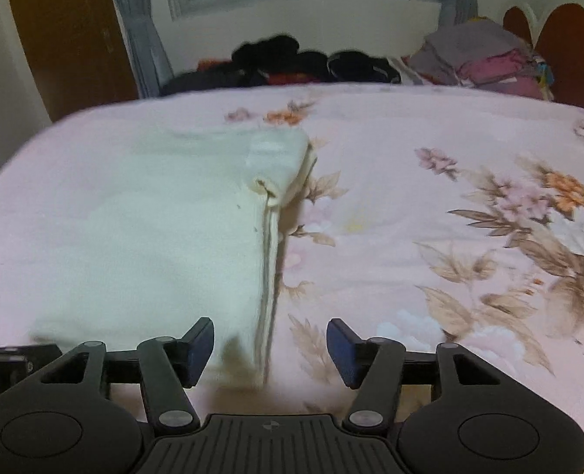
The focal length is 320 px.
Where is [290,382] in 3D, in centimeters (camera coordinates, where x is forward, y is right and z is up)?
(17.2, 0.0, -8.3)

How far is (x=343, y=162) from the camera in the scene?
12.83 inches

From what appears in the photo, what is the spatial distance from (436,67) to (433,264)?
5.058 feet

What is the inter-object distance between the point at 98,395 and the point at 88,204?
12.74 inches

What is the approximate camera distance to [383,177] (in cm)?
30.4

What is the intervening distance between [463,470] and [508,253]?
0.239m

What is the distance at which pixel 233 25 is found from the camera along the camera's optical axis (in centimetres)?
156.1

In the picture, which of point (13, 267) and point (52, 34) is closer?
point (13, 267)

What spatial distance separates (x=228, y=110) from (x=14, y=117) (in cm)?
235.4

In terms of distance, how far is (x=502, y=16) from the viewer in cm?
133.9

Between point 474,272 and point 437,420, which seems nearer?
point 437,420

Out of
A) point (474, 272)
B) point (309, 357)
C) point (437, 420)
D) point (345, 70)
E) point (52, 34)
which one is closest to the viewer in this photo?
point (437, 420)

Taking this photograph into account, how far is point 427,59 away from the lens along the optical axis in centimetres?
142.7

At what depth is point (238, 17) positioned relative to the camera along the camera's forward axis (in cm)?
152.9

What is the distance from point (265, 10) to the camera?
4.949 ft

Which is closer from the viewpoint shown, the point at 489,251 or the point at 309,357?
the point at 309,357

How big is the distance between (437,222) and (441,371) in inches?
8.05

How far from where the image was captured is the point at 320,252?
9.59 inches

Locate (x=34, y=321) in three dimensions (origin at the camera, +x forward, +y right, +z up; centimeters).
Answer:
(19.7, -21.2, -6.9)

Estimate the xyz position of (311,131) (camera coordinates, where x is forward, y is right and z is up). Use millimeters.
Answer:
(376, 25, 127)

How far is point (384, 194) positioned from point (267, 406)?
0.205 meters

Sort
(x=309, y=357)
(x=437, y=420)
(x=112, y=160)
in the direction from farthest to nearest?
(x=112, y=160), (x=309, y=357), (x=437, y=420)

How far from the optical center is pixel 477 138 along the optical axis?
356 millimetres
